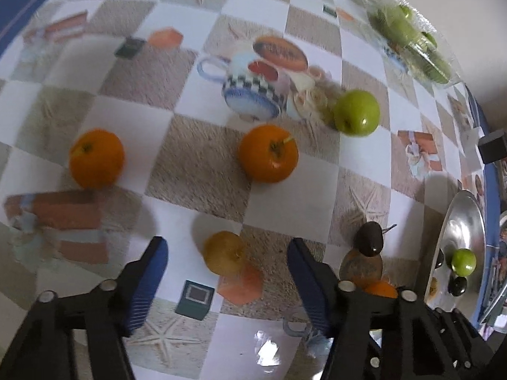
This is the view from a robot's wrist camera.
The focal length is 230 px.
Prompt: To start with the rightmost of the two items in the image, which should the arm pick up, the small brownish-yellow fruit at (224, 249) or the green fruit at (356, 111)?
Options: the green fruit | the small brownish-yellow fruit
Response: the green fruit

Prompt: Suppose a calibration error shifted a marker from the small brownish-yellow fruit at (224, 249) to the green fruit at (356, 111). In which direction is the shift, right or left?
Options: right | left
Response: right

